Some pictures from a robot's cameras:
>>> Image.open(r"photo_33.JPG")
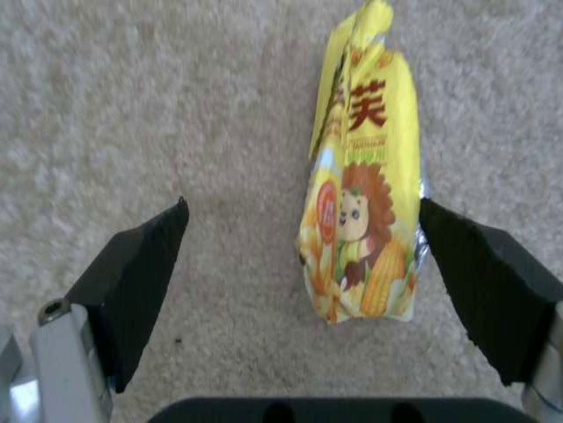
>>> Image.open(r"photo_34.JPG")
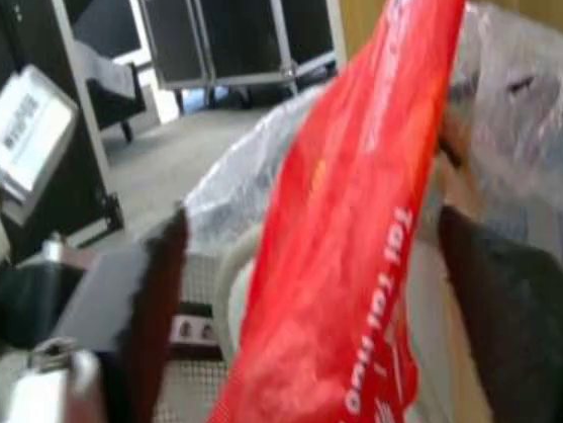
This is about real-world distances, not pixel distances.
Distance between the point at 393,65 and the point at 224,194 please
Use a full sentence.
Between the point at 393,65 and the point at 224,194, the distance is 0.116 metres.
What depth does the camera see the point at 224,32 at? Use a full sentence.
The camera is separated from the point at 224,32 by 2.547 metres.
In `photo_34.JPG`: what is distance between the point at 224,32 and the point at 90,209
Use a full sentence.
Measured in 3D, the distance from the point at 224,32 to the point at 90,209 is 1.201 metres.
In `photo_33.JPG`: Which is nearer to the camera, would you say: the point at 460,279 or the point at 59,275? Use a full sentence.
Between the point at 460,279 and the point at 59,275, the lens is nearest to the point at 460,279.
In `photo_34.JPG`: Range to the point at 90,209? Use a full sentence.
Judging by eye, the point at 90,209 is 1.617 metres from the camera.
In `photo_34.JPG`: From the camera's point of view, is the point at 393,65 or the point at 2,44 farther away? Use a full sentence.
Between the point at 2,44 and the point at 393,65, the greater distance from the camera belongs to the point at 2,44.
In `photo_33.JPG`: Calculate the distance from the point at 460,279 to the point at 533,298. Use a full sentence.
The point at 460,279 and the point at 533,298 sit about 0.028 metres from each other.
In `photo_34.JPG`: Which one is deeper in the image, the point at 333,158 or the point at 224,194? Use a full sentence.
Of the point at 224,194 and the point at 333,158, the more remote from the camera is the point at 224,194.
